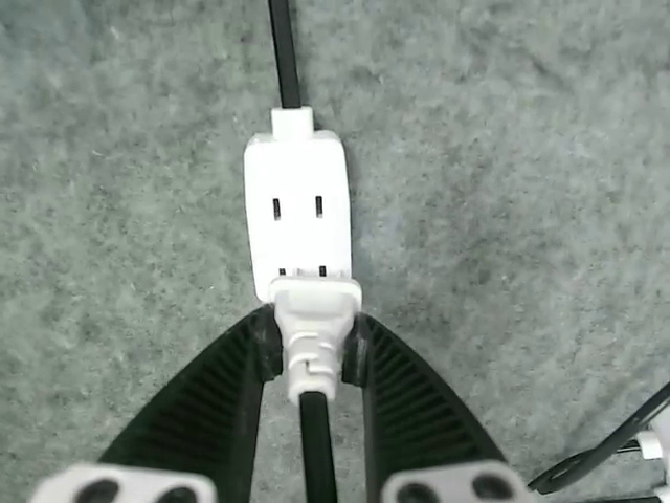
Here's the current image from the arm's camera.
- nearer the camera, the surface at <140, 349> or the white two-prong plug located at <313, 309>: white two-prong plug located at <313, 309>
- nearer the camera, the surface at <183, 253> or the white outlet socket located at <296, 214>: white outlet socket located at <296, 214>
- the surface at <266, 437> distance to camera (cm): 19.5
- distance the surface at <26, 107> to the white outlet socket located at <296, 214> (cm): 8.3
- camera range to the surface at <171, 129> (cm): 14.1
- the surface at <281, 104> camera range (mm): 141
